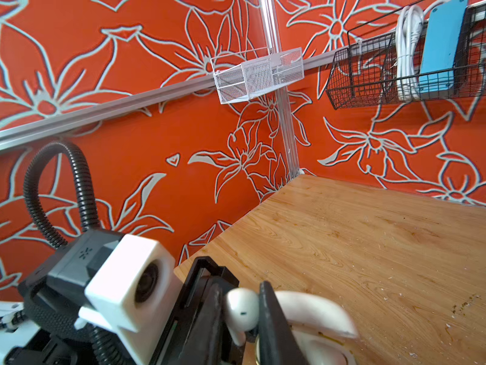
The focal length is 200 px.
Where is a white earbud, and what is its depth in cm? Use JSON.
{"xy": [240, 304], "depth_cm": 8.4}
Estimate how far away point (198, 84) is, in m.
0.594
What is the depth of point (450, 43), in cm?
35.9
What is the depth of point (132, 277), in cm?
8.9
